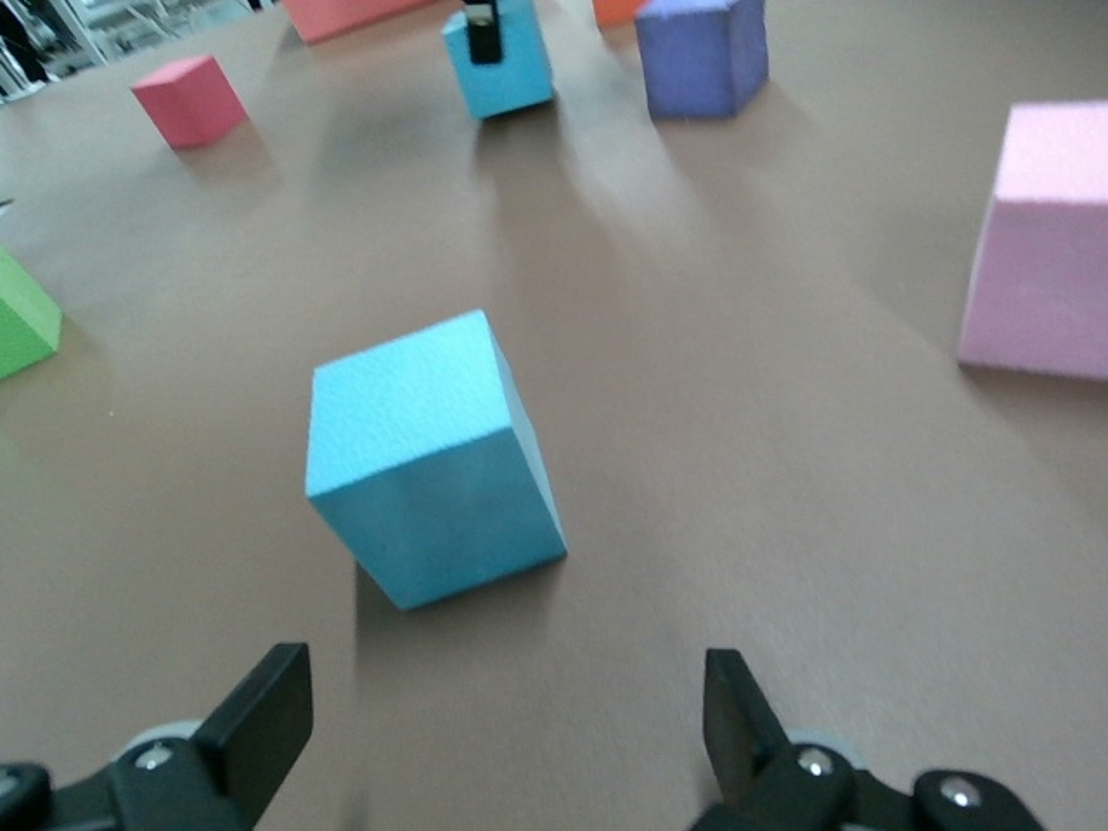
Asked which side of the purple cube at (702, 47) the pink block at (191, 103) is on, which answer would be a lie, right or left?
Right.
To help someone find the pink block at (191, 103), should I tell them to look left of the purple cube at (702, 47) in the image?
Yes.
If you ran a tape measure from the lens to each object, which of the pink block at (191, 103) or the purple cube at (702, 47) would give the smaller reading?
The purple cube.
